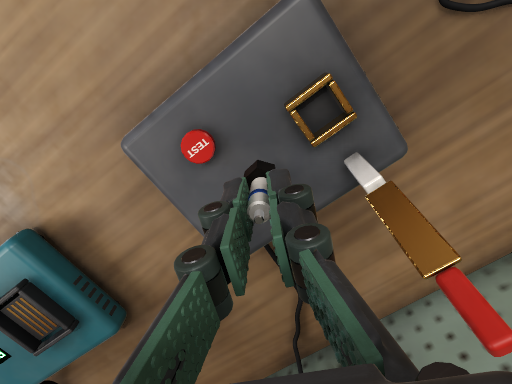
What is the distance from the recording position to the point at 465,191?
33.9 cm

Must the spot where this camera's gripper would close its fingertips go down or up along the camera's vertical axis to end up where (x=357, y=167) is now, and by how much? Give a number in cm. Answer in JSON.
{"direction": "up", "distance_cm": 2.7}

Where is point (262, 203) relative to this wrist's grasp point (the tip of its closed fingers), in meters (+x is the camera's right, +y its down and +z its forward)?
(0.001, -0.002, -0.008)

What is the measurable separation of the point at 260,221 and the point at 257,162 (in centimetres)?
6.0

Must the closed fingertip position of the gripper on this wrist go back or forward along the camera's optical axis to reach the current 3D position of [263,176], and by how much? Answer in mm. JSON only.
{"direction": "forward", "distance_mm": 26}

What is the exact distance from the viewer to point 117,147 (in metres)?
0.331

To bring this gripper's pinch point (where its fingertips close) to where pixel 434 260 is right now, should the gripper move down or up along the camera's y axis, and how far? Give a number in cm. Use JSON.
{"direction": "down", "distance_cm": 2.5}

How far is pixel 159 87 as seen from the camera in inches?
12.08

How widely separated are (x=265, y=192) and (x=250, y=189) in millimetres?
17

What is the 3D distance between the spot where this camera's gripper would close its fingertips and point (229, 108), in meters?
0.115

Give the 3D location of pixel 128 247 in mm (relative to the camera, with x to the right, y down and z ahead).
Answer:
(-152, 66, 378)

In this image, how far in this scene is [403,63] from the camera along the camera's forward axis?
0.293m

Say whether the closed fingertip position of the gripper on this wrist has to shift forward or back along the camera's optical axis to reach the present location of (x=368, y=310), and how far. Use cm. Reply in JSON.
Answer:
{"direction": "back", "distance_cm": 8.7}

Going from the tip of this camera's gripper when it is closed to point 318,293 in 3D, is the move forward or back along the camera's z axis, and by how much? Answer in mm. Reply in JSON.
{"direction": "back", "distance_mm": 84}

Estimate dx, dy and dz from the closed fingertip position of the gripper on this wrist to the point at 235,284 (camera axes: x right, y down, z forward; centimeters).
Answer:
(-1.0, 2.8, -4.6)

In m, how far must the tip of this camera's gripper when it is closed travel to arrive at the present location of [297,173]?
0.111

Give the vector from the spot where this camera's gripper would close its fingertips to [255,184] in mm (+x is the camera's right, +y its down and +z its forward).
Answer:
(-2, -12, 16)

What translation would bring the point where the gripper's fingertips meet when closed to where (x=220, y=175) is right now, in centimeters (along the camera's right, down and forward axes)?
(-3.3, -2.2, 10.6)

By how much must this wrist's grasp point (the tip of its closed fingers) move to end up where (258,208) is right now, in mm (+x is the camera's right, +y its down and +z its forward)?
(-1, 0, -7)
